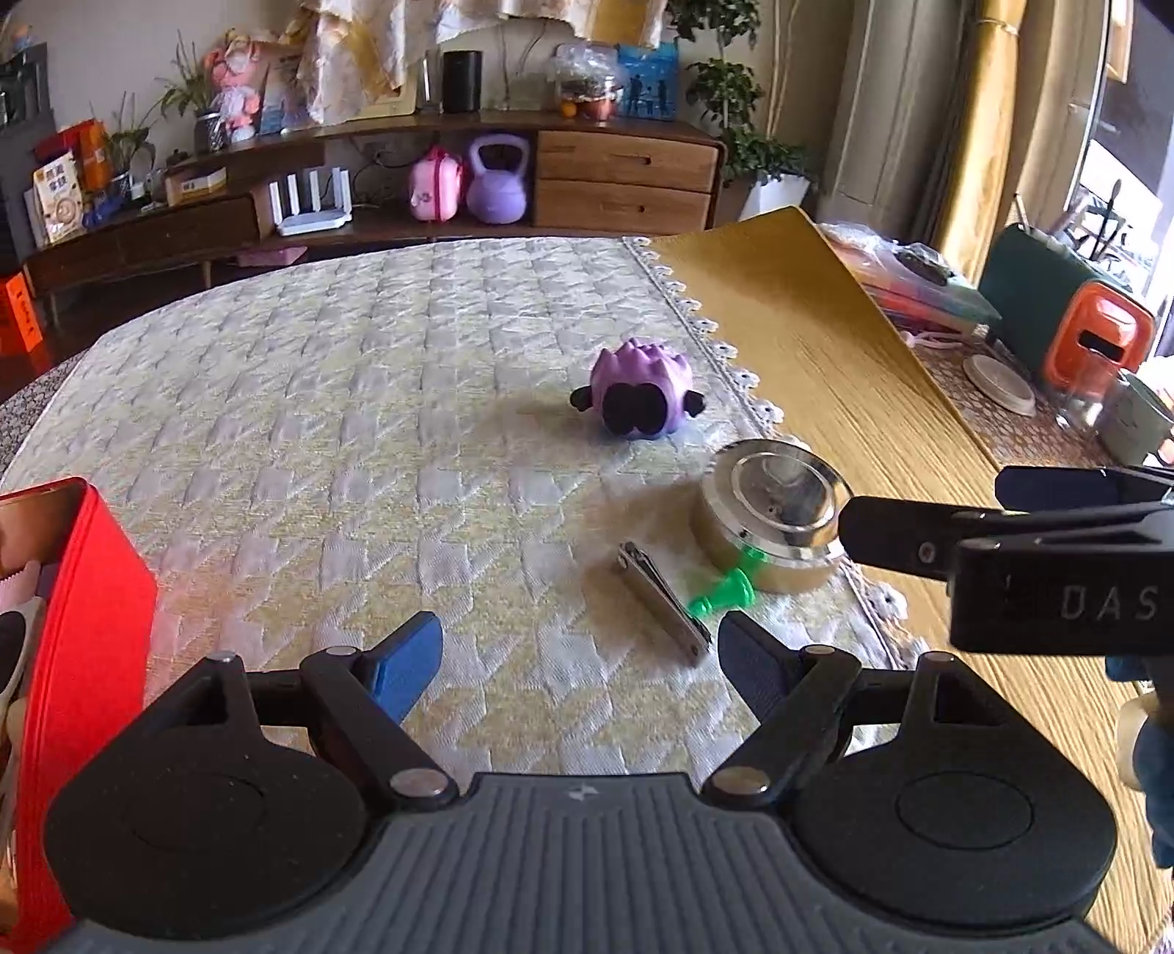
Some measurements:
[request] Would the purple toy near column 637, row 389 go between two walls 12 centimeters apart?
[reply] Yes
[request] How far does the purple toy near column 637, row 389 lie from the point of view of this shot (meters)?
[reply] Approximately 0.259 meters.
